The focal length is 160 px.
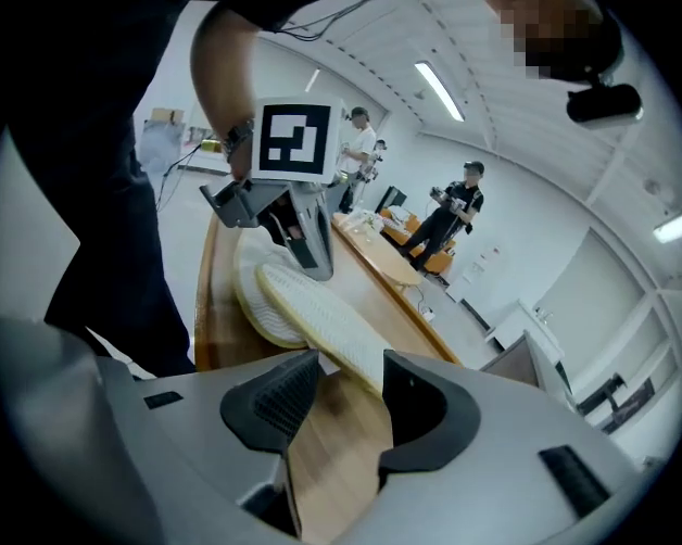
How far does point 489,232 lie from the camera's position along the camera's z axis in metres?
2.161

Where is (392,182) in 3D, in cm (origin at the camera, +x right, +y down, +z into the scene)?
(127.1, -223.7, 369.9)

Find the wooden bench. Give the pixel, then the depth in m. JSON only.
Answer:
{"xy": [209, 321], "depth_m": 0.141}

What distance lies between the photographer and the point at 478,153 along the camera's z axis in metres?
2.141

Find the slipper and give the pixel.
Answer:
[317,311]

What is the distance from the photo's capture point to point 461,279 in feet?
7.699

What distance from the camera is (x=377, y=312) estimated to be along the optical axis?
0.850ft

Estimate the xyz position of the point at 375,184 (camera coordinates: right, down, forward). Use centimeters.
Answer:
(80.1, -210.5, 358.9)

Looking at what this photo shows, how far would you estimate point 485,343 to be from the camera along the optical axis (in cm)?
174.2

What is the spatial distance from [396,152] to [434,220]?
266.9 centimetres

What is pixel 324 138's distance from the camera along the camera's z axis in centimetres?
9.7

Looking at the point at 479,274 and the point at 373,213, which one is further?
the point at 479,274

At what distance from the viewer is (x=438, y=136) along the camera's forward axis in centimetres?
272.1

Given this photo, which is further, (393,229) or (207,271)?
(393,229)

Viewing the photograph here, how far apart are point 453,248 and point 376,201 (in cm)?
217.3

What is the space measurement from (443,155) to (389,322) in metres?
4.119

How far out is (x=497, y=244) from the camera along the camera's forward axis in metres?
2.041

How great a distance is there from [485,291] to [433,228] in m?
1.605
